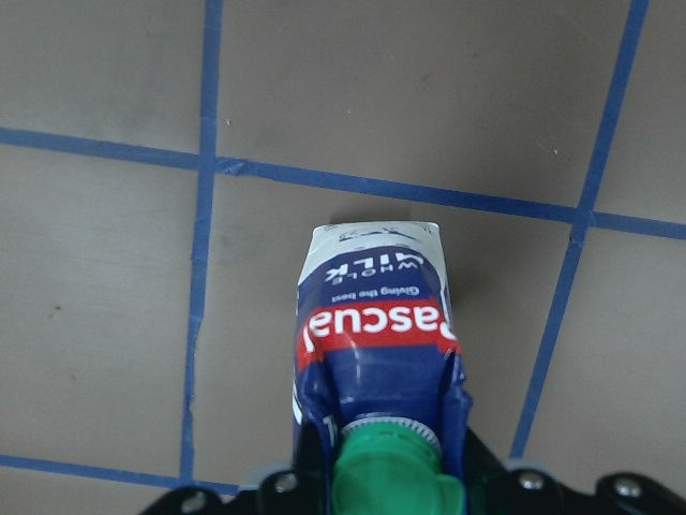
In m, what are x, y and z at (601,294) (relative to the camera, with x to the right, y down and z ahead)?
(0.168, 0.024, 0.326)

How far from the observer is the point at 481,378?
34.4 centimetres

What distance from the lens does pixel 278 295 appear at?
0.329 meters

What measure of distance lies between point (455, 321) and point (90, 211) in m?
0.245

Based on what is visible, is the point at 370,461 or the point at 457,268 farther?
the point at 457,268

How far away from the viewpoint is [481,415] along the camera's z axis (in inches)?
13.87

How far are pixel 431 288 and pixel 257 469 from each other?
0.266 m

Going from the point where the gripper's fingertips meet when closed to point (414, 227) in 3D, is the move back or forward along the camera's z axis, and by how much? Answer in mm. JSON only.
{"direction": "forward", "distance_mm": 95}

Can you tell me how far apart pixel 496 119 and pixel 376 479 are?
23.4 centimetres

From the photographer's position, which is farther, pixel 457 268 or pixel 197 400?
pixel 197 400

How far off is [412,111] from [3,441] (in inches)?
14.66

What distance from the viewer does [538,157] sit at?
0.302 metres

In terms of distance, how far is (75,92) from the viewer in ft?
0.964

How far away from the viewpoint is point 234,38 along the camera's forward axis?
0.934 feet

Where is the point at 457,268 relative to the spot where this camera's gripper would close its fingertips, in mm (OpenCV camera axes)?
(60, -50, 162)

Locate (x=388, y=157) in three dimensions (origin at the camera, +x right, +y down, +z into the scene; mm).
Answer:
(26, -61, 303)

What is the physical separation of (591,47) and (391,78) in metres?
0.115

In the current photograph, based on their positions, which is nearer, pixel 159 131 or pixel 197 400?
pixel 159 131

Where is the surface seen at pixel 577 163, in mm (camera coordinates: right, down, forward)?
(141, -57, 303)

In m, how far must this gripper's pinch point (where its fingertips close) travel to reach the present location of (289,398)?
0.202

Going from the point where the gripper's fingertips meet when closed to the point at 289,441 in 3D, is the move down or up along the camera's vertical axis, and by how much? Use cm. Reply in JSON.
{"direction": "down", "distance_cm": 7.5}

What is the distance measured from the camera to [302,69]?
289 mm

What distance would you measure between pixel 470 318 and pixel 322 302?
7.62 inches

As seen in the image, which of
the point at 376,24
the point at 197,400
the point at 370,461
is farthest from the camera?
the point at 197,400

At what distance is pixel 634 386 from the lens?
1.133 ft

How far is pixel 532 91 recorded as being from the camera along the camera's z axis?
0.291 meters

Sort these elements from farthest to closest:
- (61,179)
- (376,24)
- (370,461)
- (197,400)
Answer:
(197,400), (61,179), (376,24), (370,461)
